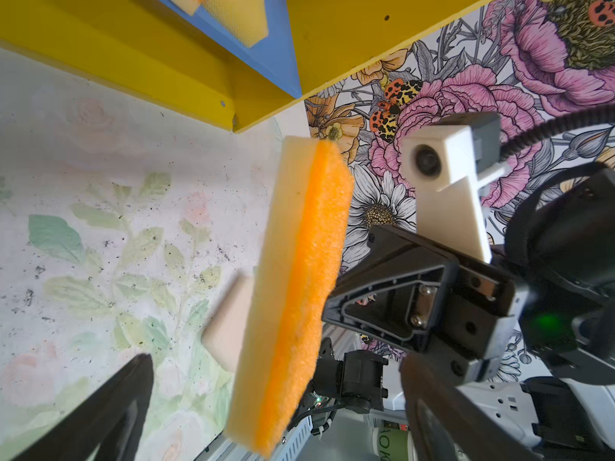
[request] Which vertical adjustment, up or down in the camera picture, aims the jaws straight at the sponge at pixel <253, 421>?
[reply] down
[request] I'd like the distance from the camera to the sponge at pixel <253, 421>. I need it in centimeters.
[reply] 9.7
[request] What lateral offset do the fingertips have to make up to be aligned with the sponge at pixel <253, 421> (centimeters)? Positive means right.
[reply] -0.9
